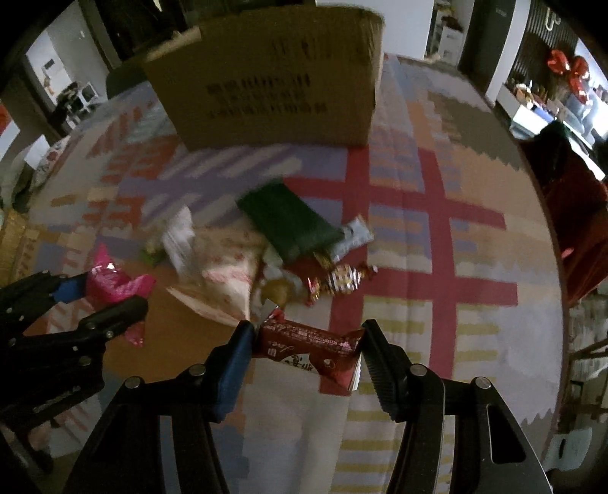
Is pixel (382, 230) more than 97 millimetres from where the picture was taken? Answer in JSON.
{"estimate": true}
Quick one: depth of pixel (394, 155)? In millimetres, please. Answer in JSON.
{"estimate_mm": 235}
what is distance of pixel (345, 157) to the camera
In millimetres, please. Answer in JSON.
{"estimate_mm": 236}
